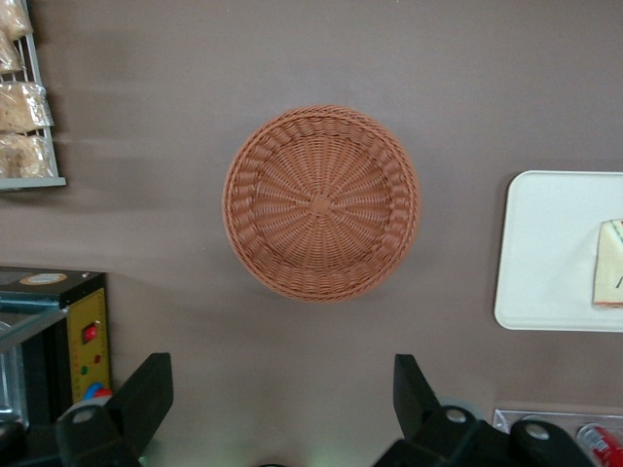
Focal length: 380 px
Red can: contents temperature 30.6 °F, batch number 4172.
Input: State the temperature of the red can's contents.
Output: 30.6 °F
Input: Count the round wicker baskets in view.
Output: There is one round wicker basket.
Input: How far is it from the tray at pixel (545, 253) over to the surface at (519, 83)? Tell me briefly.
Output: It's about 11 inches.
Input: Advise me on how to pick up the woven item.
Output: Grip it gently by its rim so the weave isn't crushed or bent.
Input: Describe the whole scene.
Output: A round woven basket sits in the middle of a plain grey-brown surface, with a white tray holding a pale wedge of food to the right. On the left are a rack of clear-wrapped items and a black and yellow appliance. Dark gripper fingers reach in from the bottom, and a red can is partly visible in the lower right corner.
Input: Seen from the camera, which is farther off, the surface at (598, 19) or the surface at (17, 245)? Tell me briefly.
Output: That would be the surface at (17, 245).
